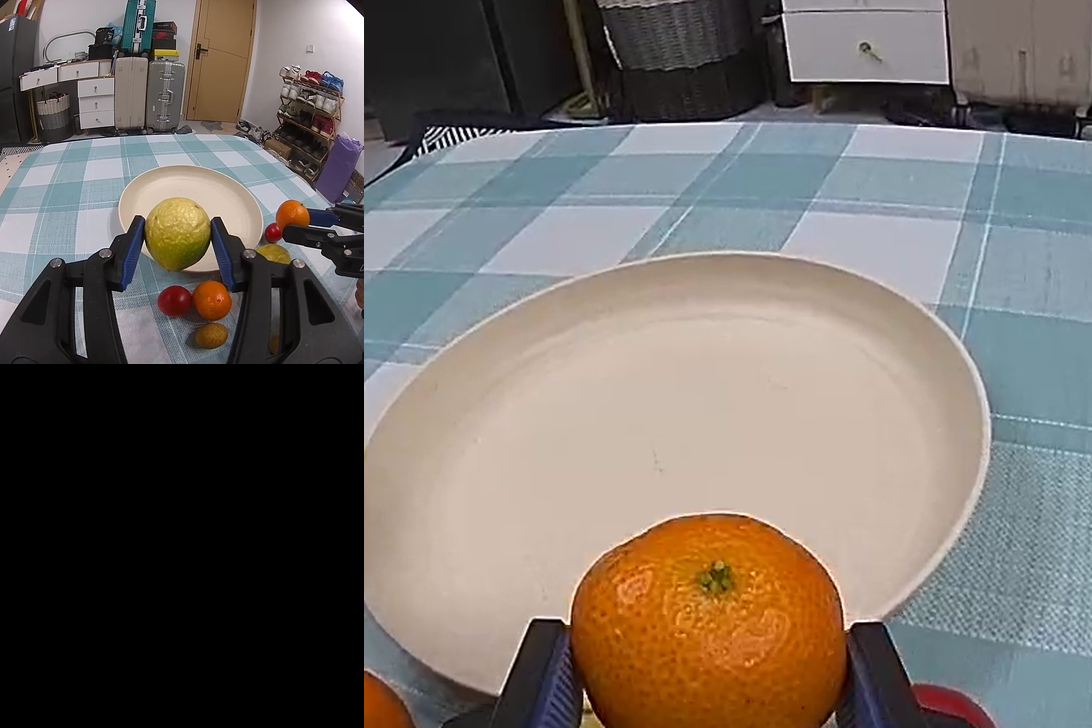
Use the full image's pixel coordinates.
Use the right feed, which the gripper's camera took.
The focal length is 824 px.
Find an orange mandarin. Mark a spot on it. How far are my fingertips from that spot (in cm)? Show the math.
Where the fingertips would meet: pixel (713, 675), depth: about 12.9 cm
Orange mandarin: pixel (709, 664), depth: about 10.3 cm
Forward = object depth - fingertip depth = 10.3 - 12.9 = -2.6 cm
Right of the fingertips: about -0.1 cm
Down from the fingertips: about -0.9 cm
Total distance = sqrt(forward^2 + right^2 + down^2) = sqrt((-2.6)^2 + (-0.1)^2 + (-0.9)^2) = 2.8 cm
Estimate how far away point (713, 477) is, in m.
0.253
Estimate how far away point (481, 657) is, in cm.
21.0
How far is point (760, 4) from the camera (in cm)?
165.8
